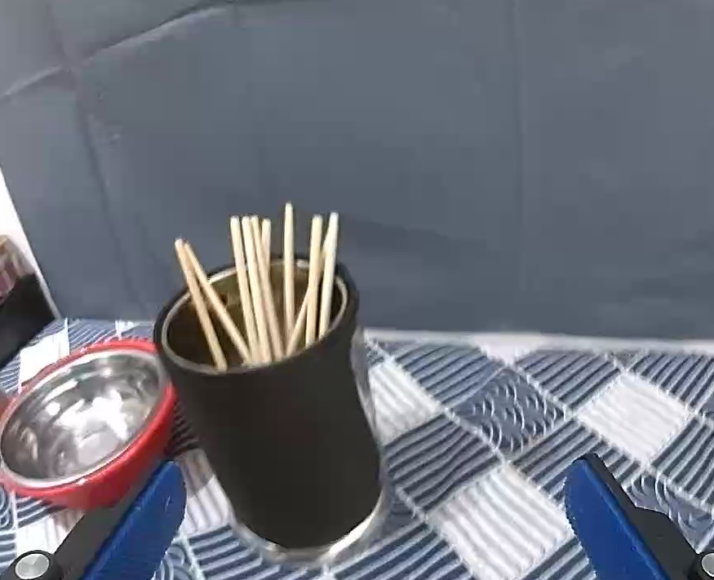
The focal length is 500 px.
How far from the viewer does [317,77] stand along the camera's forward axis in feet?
1.18

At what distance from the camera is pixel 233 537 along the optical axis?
30.9 centimetres

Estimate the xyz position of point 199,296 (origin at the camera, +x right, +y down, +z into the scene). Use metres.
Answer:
(-0.090, 0.003, 0.276)

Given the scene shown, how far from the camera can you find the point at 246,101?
38.2cm

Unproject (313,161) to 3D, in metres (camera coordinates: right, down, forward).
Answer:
(-0.035, -0.104, 0.399)

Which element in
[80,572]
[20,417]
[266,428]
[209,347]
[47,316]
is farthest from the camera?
[47,316]

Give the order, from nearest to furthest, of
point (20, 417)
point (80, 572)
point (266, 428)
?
point (80, 572) → point (266, 428) → point (20, 417)

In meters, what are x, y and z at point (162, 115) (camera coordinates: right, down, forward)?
(-0.173, -0.158, 0.406)

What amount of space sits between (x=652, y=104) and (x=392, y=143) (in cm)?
20.0

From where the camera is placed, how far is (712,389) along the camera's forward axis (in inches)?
13.57

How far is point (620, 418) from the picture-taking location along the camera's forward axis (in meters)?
0.35

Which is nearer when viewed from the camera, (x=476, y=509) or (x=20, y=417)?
(x=476, y=509)

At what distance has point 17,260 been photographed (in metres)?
0.56

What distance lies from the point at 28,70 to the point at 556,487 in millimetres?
623

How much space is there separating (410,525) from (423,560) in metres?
0.03

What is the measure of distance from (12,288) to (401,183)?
0.52 metres

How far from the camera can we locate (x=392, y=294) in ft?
1.48

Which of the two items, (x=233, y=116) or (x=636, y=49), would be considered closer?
(x=636, y=49)

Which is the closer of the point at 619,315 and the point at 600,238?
the point at 600,238

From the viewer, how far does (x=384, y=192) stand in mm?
399

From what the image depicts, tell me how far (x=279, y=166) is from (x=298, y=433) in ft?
0.81

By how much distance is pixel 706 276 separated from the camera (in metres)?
0.35

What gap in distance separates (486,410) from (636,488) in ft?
0.44
